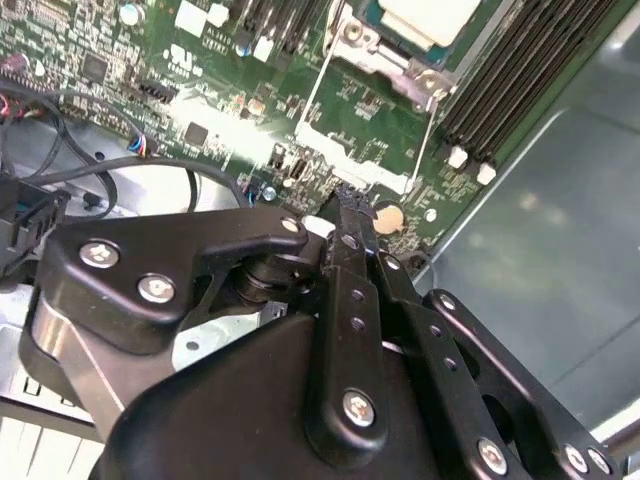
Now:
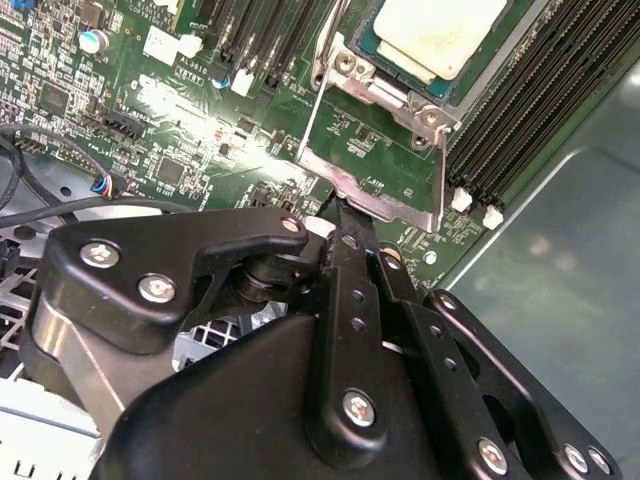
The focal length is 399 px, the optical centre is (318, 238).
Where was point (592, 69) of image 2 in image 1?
[573, 36]
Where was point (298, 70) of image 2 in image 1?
[312, 39]
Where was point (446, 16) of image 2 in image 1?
out of view
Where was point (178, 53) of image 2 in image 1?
[207, 23]
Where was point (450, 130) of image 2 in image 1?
[446, 94]
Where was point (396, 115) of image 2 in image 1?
[395, 83]
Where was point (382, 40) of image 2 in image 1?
[386, 11]
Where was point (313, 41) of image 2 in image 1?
[325, 13]
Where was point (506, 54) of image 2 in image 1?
[496, 23]
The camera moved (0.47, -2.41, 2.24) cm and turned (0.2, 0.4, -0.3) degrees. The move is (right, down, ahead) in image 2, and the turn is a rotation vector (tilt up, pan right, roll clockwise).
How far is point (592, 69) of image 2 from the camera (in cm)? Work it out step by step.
Match in image 1: (573, 36)
Lens distortion: small
Corrected for the turn = (573, 36) rotated by (-0.2, -0.4, 0.3) degrees = (570, 40)
Shift in y = 40 - 69 = -29 px
Pixels from centre = 40 - 238 = -198 px
Depth = (focal length * move down - pixels from centre * move ahead) / shift = (399 * (-2.41) - (-198) * 2.24) / (-29) = (-961.59 - (-443.52)) / (-29) = -518.07 / (-29) = 17.9 cm
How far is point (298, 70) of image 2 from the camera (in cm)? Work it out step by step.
Match in image 1: (312, 39)
Lens distortion: small
Corrected for the turn = (312, 39) rotated by (-0.2, -0.4, 0.3) degrees = (310, 41)
Shift in y = 41 - 70 = -29 px
Pixels from centre = 41 - 238 = -197 px
Depth = (focal length * move down - pixels from centre * move ahead) / shift = (399 * (-2.41) - (-197) * 2.24) / (-29) = (-961.59 - (-441.28)) / (-29) = -520.31 / (-29) = 17.9 cm
